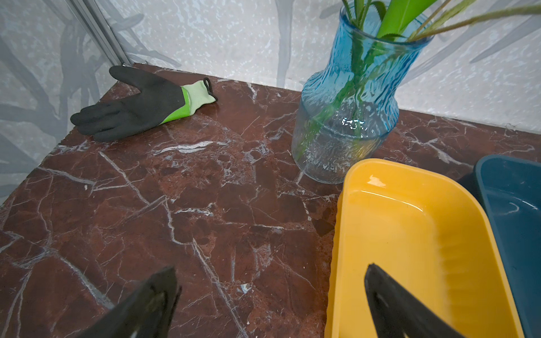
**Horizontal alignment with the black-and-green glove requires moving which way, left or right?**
Pretty sure it's left.

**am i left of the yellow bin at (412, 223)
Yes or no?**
Yes

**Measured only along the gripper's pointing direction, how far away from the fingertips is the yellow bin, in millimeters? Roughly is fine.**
Around 150 mm to go.

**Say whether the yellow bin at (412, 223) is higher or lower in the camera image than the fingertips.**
In the camera image, the yellow bin at (412, 223) appears higher than the fingertips.

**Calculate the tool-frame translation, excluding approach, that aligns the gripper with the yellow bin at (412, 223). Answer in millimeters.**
Shift 209 mm to the right and 105 mm down.

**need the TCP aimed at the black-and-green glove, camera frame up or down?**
Up from the camera's view.

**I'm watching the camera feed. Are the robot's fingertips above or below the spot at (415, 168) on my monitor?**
In the picture, the robot's fingertips are below the spot at (415, 168).

